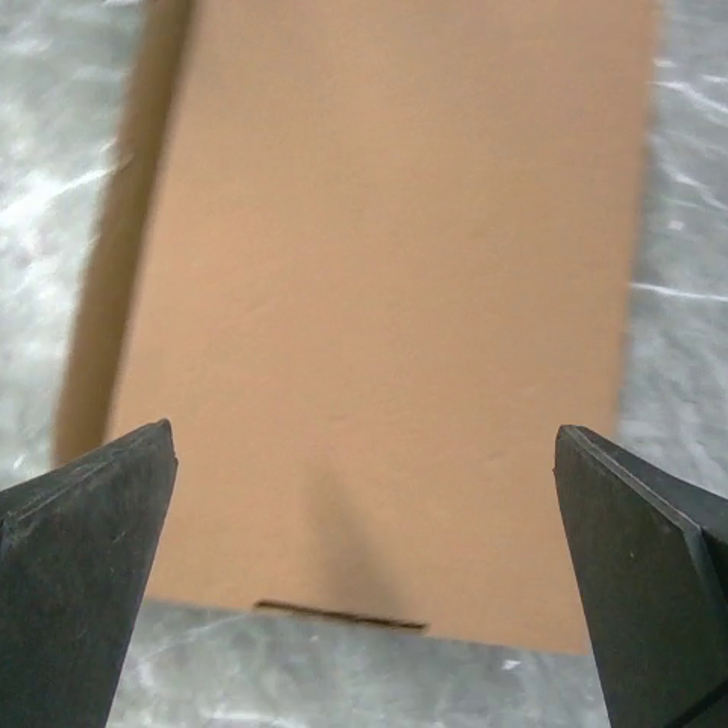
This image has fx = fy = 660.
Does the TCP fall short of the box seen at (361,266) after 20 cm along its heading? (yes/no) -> No
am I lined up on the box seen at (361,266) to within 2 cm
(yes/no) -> No
